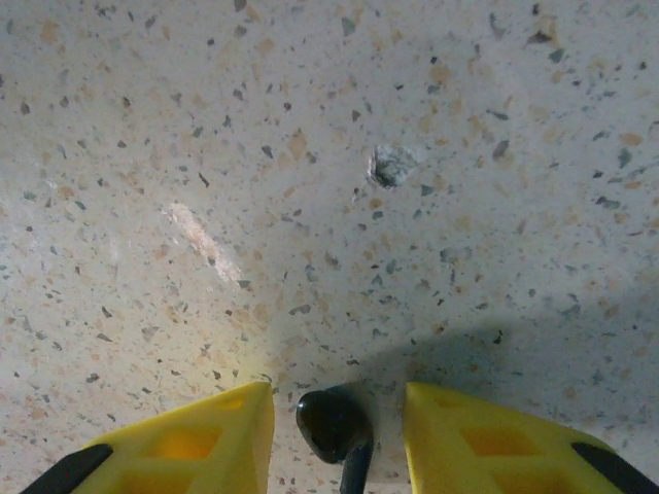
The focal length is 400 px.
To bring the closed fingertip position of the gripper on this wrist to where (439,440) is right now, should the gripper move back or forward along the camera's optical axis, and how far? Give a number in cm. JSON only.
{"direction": "back", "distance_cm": 2.9}

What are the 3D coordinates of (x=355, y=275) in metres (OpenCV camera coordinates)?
(0.005, 0.005, 0.086)

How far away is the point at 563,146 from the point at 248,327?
74 millimetres

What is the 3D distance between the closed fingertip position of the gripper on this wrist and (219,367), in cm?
3.0

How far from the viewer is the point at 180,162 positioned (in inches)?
3.27

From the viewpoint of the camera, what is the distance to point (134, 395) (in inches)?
4.18

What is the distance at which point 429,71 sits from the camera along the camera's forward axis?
71mm

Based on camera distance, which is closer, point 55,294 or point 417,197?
point 417,197

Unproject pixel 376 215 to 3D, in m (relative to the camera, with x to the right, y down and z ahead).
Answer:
(0.009, -0.007, 0.081)

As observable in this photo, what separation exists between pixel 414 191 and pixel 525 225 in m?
0.022

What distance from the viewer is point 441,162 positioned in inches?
2.98

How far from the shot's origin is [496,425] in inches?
2.75

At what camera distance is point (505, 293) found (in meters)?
0.082

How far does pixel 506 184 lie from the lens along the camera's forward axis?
7.5 cm

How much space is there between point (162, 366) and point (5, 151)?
0.060m

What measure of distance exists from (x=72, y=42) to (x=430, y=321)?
0.092 meters

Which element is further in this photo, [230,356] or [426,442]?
[230,356]

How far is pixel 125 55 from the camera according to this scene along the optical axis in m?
0.077

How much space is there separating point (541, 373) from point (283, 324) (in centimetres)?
5.8

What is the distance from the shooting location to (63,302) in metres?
0.099

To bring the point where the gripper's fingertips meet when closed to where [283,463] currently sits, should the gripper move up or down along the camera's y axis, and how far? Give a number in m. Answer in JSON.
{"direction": "down", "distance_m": 0.022}

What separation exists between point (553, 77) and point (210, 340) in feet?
0.292

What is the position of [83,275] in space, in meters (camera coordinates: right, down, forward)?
(-0.059, 0.006, 0.096)

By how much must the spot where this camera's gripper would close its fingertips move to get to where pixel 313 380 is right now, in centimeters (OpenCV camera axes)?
(-0.6, -0.4, 0.3)
